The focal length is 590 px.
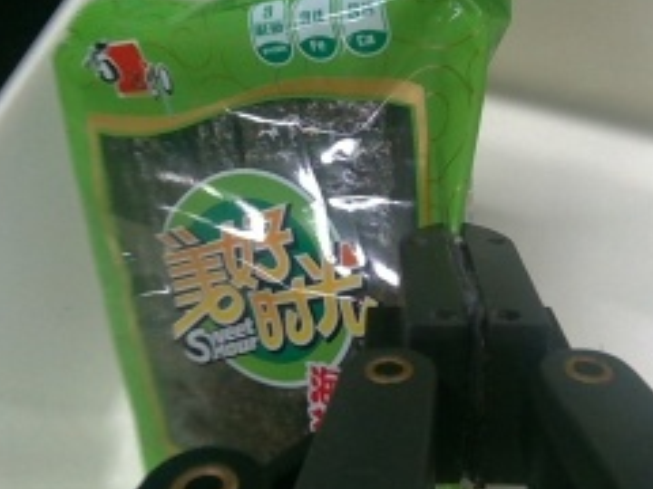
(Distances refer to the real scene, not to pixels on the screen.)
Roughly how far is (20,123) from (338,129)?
0.090 m

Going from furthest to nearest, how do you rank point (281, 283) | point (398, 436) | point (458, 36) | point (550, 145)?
point (550, 145) > point (281, 283) > point (458, 36) > point (398, 436)

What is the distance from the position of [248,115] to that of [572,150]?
87 millimetres

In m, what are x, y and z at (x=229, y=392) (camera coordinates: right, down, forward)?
(-0.022, 0.035, 0.144)

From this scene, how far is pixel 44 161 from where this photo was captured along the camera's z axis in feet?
0.546

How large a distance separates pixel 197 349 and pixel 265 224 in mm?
38

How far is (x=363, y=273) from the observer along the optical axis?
0.122 metres

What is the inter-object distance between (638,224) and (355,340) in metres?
0.076

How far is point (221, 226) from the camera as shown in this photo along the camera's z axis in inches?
5.28

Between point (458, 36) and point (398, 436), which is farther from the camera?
point (458, 36)

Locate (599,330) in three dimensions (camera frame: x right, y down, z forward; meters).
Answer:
(0.065, 0.020, 0.134)

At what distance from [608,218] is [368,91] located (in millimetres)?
73

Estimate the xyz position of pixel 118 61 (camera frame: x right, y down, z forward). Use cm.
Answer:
(-4.4, -3.9, 13.2)

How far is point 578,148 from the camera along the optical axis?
6.02 inches

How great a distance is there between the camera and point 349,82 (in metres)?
0.114

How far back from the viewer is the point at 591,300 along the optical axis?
137mm

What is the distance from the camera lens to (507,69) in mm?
163

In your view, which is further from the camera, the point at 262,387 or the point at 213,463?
the point at 262,387

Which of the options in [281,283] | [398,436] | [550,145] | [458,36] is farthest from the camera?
[550,145]

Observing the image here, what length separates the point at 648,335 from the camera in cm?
12.7

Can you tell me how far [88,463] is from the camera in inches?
7.53

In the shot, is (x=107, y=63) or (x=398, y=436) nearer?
(x=398, y=436)

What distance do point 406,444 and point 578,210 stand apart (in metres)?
0.108
